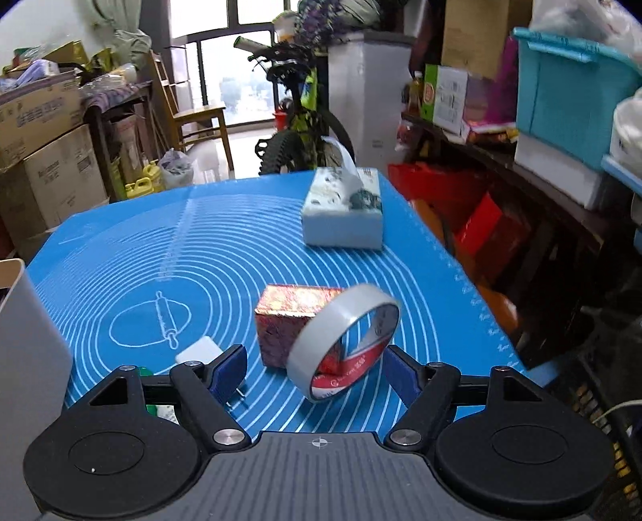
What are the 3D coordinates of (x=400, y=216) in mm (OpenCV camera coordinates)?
(112, -93, 402)

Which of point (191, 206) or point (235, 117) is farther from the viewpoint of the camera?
point (235, 117)

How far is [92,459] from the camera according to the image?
0.040m

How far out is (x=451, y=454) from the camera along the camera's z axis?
0.049 m

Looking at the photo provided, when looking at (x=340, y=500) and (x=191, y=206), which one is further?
(x=191, y=206)

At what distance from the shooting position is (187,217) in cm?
41.9

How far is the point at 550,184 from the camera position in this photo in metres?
0.520

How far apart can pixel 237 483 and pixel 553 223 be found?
2.322 feet

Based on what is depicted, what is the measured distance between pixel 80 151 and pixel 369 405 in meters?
1.199

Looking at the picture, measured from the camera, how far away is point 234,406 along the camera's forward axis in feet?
0.664

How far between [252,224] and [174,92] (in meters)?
2.113

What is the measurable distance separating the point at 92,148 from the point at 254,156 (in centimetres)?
134.1

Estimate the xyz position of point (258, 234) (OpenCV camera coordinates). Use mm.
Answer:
(-77, -61, 371)

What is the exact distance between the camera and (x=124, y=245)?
0.370 m

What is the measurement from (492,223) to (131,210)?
82.1 centimetres

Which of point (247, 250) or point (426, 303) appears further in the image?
point (247, 250)

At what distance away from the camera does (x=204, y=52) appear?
6.738ft

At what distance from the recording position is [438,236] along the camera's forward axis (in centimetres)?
60.9

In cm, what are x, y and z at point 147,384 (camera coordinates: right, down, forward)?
(-5.5, 3.2, 8.0)

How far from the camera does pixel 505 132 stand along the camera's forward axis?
0.642 meters

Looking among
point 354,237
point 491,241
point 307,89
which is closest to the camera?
point 354,237

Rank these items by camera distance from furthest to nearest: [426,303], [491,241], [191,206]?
1. [491,241]
2. [191,206]
3. [426,303]

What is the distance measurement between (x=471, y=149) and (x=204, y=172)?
165.7cm
